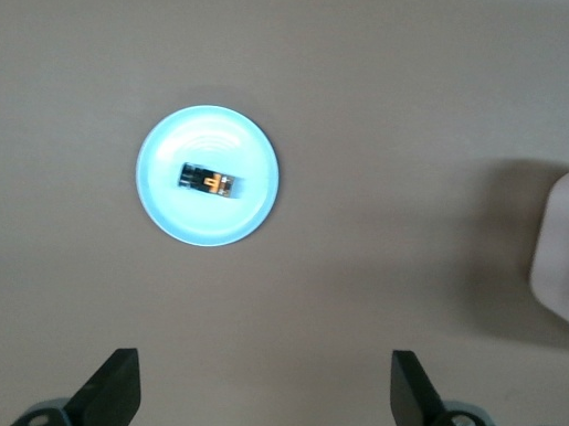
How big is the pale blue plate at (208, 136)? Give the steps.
True size ~ 18.8 cm
Edge pixels: (157, 125), (257, 226)
Apparent size = sqrt((257 - 157)**2 + (226 - 125)**2) = 142 px
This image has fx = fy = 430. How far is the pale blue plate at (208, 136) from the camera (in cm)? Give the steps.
Depth = focal length * true size / apparent size = 430 * 18.8 / 142 = 56.9 cm
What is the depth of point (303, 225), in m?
0.589
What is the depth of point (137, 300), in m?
0.600
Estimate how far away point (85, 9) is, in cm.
56.1
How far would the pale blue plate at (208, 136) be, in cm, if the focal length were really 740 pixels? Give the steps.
Depth = focal length * true size / apparent size = 740 * 18.8 / 142 = 98.0 cm
